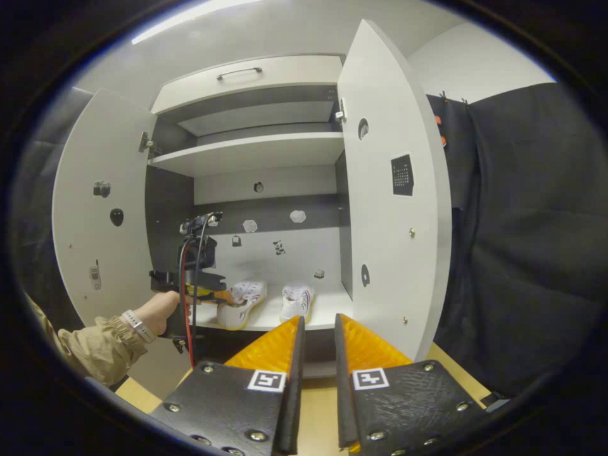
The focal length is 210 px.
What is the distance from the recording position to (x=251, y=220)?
68.0 cm

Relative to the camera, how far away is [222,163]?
0.538 meters

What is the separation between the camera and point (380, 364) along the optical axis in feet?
0.245

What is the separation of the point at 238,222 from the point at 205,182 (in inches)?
8.58

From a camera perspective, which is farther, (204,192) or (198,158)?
(204,192)

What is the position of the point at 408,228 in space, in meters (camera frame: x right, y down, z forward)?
(0.095, 0.001, 0.169)

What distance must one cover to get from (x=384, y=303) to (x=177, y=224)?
0.614 metres

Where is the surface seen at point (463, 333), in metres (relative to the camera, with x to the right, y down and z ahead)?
(0.898, 0.686, 0.741)

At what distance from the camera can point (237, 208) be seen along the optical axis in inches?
26.68

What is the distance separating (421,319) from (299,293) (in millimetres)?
392

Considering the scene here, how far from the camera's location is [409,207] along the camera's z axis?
0.165 metres

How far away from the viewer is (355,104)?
272mm

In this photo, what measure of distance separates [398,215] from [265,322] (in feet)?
1.337

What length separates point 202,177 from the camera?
669mm

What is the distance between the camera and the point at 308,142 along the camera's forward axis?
1.436 feet

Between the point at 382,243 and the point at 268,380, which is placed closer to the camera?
the point at 268,380

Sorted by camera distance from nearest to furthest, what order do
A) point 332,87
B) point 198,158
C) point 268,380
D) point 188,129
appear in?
point 268,380, point 332,87, point 198,158, point 188,129

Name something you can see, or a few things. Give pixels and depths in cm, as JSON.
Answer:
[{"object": "tall white shoe cabinet", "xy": [256, 151], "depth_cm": 47.4}]
